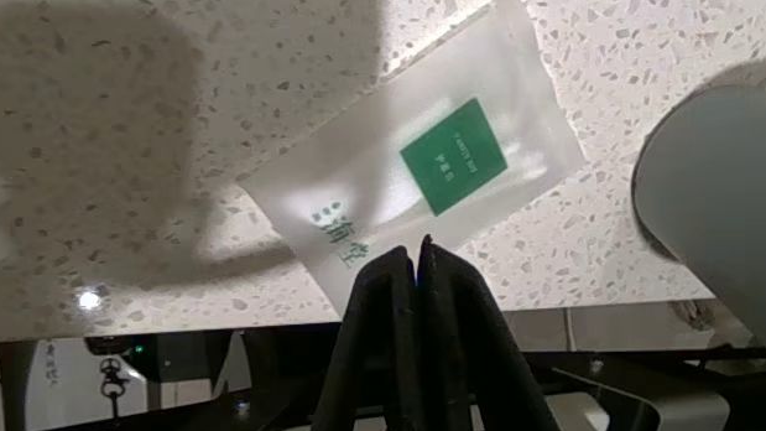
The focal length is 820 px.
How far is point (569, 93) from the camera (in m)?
0.26
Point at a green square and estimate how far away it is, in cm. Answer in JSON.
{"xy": [456, 161], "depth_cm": 24.8}
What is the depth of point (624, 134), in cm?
27.2
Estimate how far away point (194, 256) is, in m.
0.25
